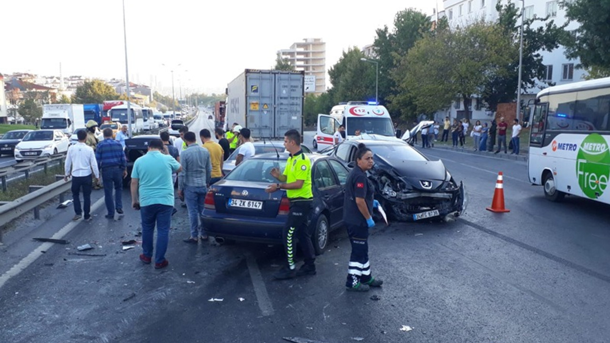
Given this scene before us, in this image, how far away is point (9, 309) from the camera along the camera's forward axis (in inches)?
206

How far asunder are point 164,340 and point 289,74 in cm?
1613

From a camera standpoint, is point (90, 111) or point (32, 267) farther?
point (90, 111)

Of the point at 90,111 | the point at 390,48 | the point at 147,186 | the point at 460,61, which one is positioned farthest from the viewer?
the point at 390,48

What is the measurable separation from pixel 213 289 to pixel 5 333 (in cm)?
209

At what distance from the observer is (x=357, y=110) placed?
816 inches

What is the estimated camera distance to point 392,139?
13562mm

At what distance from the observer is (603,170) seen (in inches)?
384

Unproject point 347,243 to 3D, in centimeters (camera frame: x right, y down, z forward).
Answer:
(69, 116, 810)

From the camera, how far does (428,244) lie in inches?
317

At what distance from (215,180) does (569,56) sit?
2222 cm

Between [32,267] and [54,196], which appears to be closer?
[32,267]

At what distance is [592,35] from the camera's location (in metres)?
22.1

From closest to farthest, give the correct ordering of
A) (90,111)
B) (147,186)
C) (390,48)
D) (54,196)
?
(147,186), (54,196), (90,111), (390,48)

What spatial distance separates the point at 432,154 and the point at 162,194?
73.3 ft

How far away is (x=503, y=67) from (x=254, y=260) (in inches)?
1449

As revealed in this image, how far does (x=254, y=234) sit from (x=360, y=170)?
191 cm

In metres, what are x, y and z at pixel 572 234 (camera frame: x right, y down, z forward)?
(4.59, 1.08, 8.66)

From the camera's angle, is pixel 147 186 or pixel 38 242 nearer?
pixel 147 186

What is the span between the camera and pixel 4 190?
12258 millimetres

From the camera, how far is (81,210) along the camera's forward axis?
9953 mm

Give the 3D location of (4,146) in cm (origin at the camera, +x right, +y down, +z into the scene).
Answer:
(-1574, -128, 2636)

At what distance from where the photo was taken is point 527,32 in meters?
42.7
